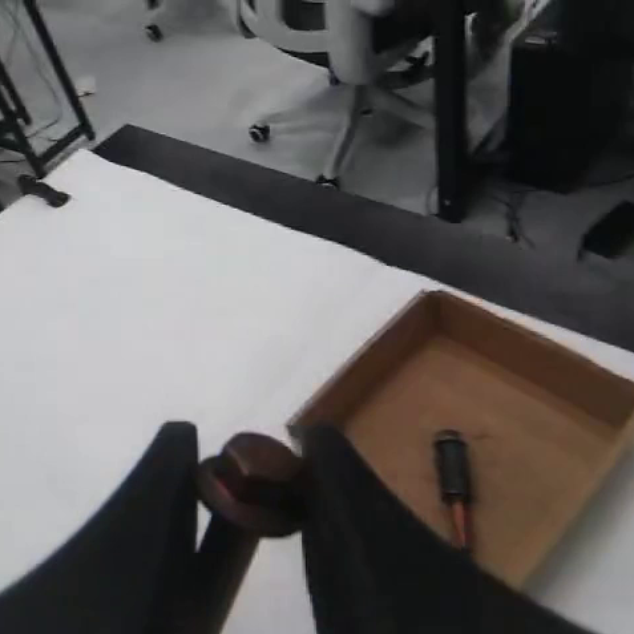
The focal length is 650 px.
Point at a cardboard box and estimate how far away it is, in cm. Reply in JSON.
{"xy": [548, 419], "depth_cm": 42.3}
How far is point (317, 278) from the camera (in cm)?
55.6
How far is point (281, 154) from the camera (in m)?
1.956
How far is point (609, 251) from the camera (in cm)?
146.0
